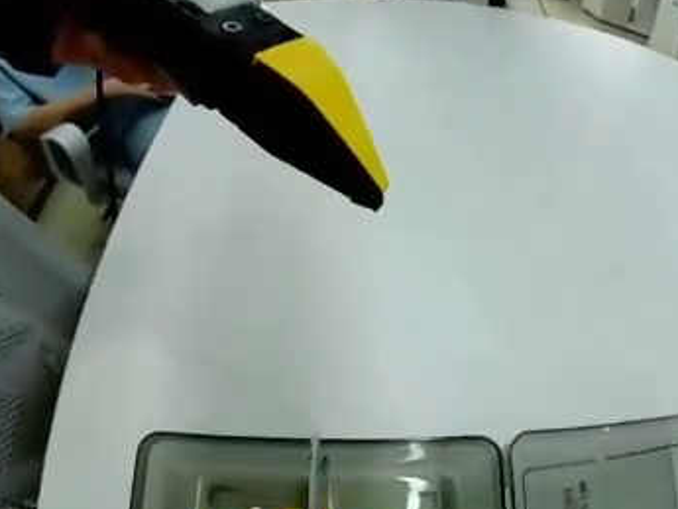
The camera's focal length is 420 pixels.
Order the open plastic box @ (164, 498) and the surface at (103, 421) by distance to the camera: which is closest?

The open plastic box @ (164, 498).

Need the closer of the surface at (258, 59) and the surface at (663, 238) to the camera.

The surface at (258, 59).

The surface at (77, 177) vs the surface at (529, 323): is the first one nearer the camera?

No.

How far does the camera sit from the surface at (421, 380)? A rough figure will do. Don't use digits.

Seventeen centimetres.

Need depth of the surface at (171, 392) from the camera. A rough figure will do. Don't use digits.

Seventeen centimetres.

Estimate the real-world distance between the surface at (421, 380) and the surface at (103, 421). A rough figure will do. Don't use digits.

Fifteen centimetres.

